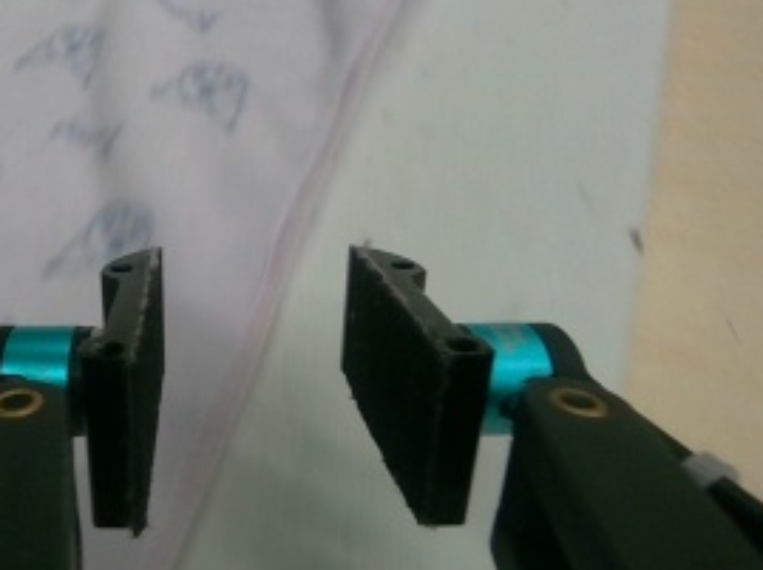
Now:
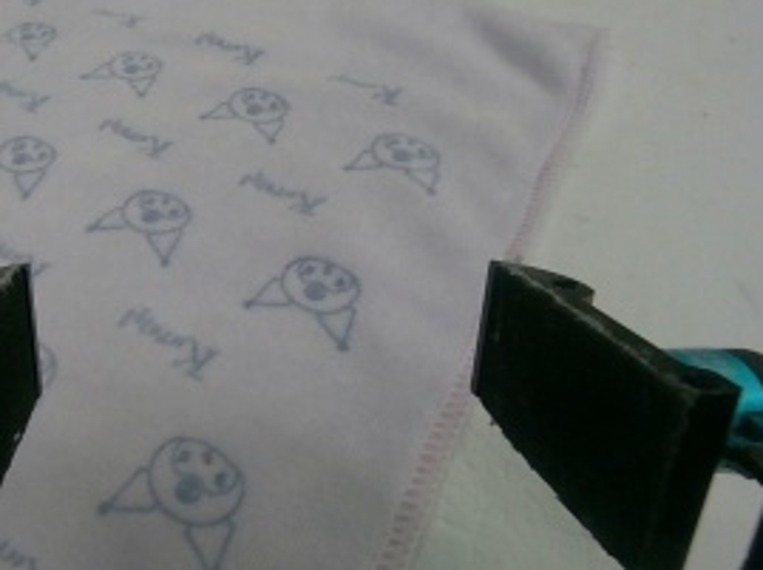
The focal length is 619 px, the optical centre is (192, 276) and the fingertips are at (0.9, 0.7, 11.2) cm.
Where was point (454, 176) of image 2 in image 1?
[262, 104]
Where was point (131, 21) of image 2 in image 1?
out of view
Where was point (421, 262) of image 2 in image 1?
[223, 200]
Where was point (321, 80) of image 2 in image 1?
[140, 10]
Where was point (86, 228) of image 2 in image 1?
out of view
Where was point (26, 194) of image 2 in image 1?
out of view
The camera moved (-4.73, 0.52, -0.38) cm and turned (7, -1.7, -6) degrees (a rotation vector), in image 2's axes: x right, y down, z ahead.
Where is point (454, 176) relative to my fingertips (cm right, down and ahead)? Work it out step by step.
In image 1: (262, 104)
Lens distortion: small
Without the rotation = (262, 104) rotated by (-7, 1.7, 6) degrees = (292, 191)
Disparity in x = 292 - 454 = -162 px
Pixels from centre = 292 - 192 = 100 px
Depth = (focal length * move right - pixels from centre * move ahead) / disparity = (619 * (-4.73) - 100 * (-0.38)) / (-162) = (-2927.87 - (-38)) / (-162) = -2889.87 / (-162) = 17.8 cm
Right of the camera = (x - centre x) * depth / focal length = (454 - 192) * 17.8 / 619 = 7.5 cm
Down from the camera = (y - centre y) * depth / focal length = (176 - 276) * 17.8 / 619 = -2.9 cm
Offset = (right, down, depth) - fingertips = (7.5, -2.9, 17.8) - (0.9, 0.7, 11.2) = (6.6, -3.6, 6.6) cm
Is that point where the fingertips would close? no
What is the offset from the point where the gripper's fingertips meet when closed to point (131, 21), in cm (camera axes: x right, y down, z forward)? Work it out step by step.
In image 1: out of view, so can't triangulate
Depth: about 25.8 cm
Right of the camera = (x - centre x) * depth / focal length = (131 - 192) * 25.8 / 619 = -2.5 cm
Down from the camera = (y - centre y) * depth / focal length = (21 - 276) * 25.8 / 619 = -10.6 cm
Offset = (right, down, depth) - fingertips = (-2.5, -10.6, 25.8) - (0.9, 0.7, 11.2) = (-3.4, -11.3, 14.6) cm
Is that point where the fingertips would close? no
